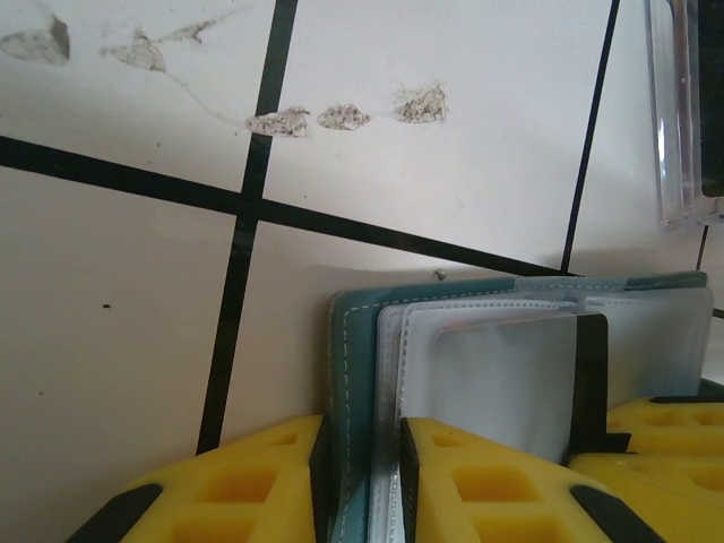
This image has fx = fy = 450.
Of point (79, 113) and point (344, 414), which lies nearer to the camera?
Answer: point (79, 113)
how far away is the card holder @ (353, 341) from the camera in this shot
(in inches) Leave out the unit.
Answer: 3.4
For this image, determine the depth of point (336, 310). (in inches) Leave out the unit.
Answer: 3.5
